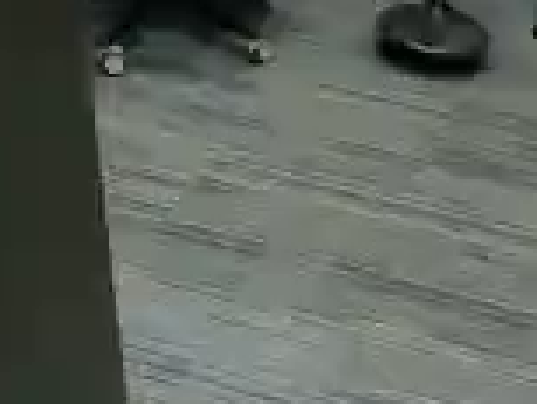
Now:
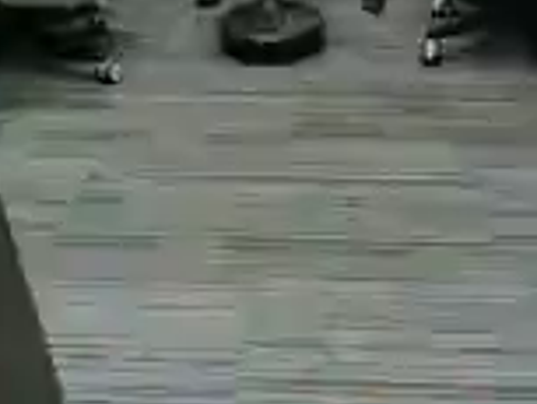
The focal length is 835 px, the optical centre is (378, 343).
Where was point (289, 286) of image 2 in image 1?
[390, 335]
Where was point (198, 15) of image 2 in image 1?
[361, 6]
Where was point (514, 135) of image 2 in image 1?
out of view
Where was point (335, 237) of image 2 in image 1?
[450, 289]
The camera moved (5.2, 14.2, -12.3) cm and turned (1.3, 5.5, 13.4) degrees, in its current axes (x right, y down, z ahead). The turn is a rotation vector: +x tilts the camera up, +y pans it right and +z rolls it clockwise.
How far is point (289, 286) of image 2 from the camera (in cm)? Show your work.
Match in image 1: (390, 335)
Lens distortion: small
With the camera's turn undone = (390, 335) rotated by (-1.3, -5.5, -13.4) degrees = (310, 361)
Parallax in y = 361 − 286 = 75 px
Pixels from centre = 361 − 343 = 18 px
Depth = (focal length × move down − pixels from centre × move ahead) / parallax = (835 × 14.2 − 18 × (-12.3)) / 75 = (11857 − (-221.4)) / 75 = 12078.4 / 75 = 161.0 cm
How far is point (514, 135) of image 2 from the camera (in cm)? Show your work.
Match in image 1: out of view, so can't triangulate
Depth ≈ 207.4 cm
